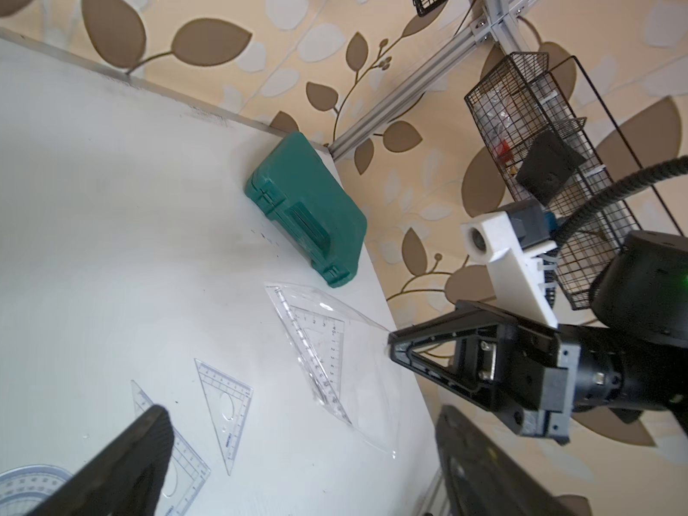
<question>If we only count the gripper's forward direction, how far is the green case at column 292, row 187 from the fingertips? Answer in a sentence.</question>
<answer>The fingertips would draw even with the green case at column 292, row 187 after a forward move of 16 inches.</answer>
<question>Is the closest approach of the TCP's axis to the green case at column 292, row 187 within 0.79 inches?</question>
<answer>No.</answer>
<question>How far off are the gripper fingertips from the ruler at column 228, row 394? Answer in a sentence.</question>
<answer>The gap from the gripper tips to the ruler at column 228, row 394 is around 11 inches.</answer>
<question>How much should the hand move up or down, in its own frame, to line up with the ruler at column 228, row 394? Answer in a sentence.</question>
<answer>The up/down move of the end effector in its own frame that lines it up with the ruler at column 228, row 394 is 8 inches down.</answer>
